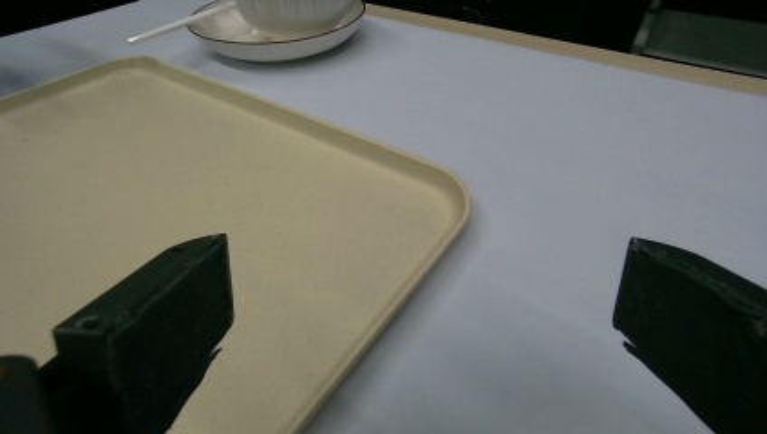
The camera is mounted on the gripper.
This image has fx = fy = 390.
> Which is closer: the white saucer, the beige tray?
beige tray
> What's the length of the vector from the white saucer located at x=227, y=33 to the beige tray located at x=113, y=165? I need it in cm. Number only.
21.5
